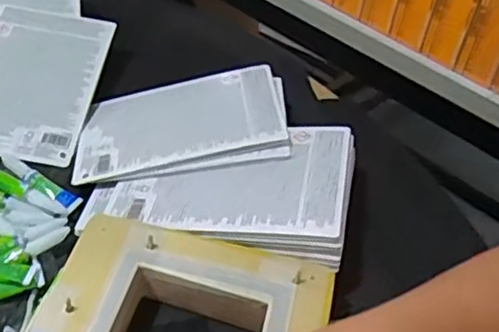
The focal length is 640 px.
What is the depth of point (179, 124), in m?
0.527
